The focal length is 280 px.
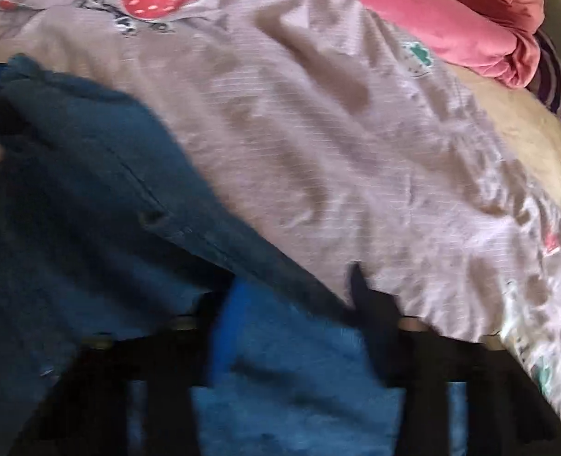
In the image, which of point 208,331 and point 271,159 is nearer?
point 208,331

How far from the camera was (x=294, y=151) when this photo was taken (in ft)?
0.586

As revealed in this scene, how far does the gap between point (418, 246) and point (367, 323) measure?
0.107m

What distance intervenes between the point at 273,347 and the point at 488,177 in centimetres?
27.4

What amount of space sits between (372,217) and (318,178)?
0.137ft

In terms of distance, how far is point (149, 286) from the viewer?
11.5cm

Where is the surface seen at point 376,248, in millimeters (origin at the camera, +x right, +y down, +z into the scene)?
(57, 13, 163)

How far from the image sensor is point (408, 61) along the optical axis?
272mm

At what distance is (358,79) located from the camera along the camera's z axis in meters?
0.222

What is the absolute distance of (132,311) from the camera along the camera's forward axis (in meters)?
0.111

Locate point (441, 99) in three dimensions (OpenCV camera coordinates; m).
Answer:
(0.188, -0.147, 0.267)

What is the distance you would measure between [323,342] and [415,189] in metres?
0.126

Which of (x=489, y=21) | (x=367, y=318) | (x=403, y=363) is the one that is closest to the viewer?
(x=403, y=363)

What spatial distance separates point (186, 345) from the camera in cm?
7.0

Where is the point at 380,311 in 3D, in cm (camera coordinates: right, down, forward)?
(3.2, 2.8, 8.6)

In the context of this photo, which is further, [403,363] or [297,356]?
[297,356]

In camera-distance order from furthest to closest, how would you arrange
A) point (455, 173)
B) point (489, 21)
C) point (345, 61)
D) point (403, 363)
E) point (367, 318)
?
point (489, 21) > point (345, 61) > point (455, 173) > point (367, 318) > point (403, 363)

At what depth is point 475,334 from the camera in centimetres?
15.6

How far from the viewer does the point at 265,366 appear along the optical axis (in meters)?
0.114

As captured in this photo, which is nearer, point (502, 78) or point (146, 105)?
point (146, 105)

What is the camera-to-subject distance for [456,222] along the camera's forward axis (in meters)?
0.184

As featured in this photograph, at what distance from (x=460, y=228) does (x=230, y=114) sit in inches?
7.49

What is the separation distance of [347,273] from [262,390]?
0.076 m
